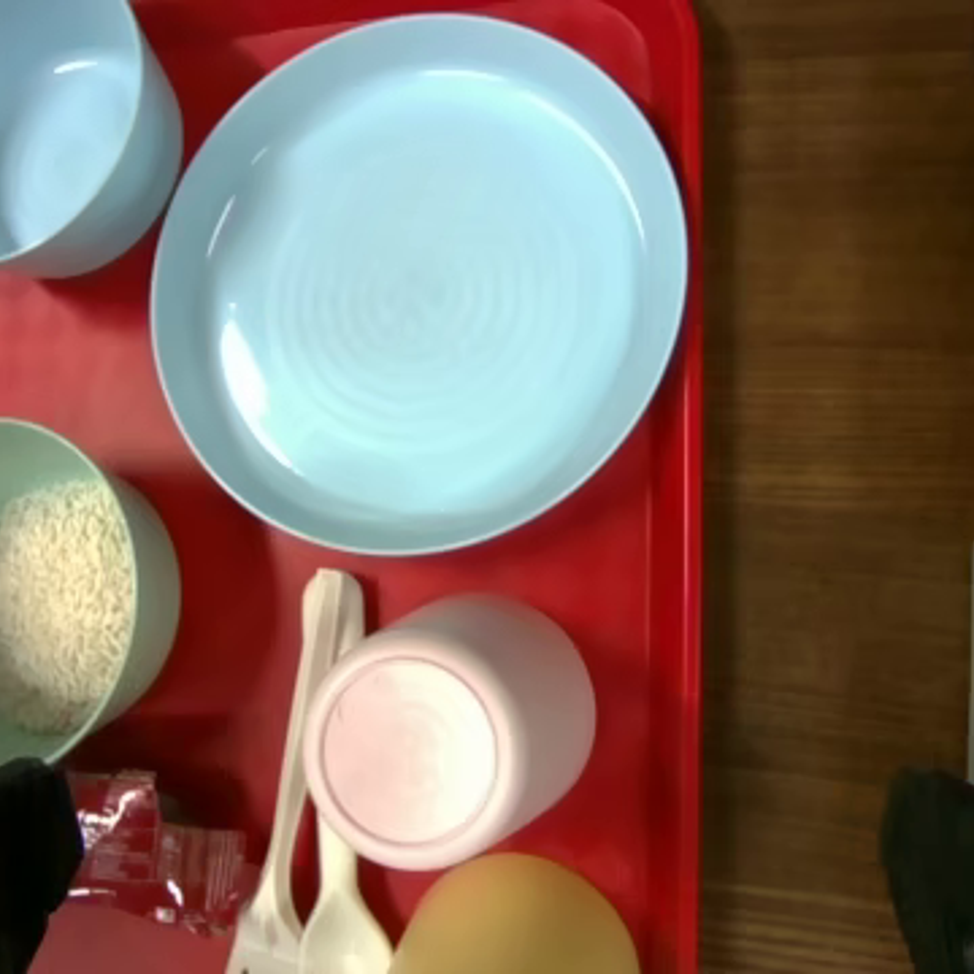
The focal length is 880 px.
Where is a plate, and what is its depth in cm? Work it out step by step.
Location: (418, 285)
Endpoints: (152, 285), (683, 285)
Size in the image = 683 − 152 = 531 px
True size ≈ 18.4 cm
Depth = focal length × true size / size in the image = 880 × 18.4 / 531 = 30.5 cm
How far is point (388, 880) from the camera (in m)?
0.289
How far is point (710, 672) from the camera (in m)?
0.278
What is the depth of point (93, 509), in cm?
32.0
